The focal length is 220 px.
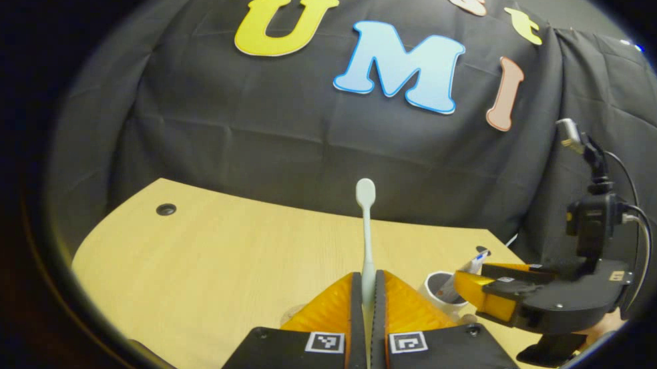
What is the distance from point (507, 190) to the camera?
2.187 ft

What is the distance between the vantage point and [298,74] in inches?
23.96

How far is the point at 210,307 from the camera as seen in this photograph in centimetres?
23.9

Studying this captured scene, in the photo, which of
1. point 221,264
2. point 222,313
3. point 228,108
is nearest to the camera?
point 222,313

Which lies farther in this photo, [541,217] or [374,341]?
[541,217]

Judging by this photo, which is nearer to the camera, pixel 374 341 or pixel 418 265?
pixel 374 341

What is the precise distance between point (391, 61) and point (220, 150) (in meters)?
0.684

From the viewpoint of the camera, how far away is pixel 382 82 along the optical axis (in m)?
0.615

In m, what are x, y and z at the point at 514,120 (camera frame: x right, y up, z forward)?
(0.712, 0.298, 0.565)

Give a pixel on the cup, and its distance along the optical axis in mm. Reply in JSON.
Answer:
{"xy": [440, 288], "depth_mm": 258}

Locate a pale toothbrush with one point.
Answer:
[366,231]

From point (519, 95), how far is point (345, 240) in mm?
908

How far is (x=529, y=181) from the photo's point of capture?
0.626 m

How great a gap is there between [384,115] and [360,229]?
1.387 ft

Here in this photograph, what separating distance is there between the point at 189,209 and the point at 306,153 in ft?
1.380

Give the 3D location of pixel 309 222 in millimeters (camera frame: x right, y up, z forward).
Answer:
(-55, -118, 582)

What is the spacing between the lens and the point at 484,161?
2.138 feet

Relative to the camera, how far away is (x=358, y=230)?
0.590m

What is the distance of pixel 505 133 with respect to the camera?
590 millimetres
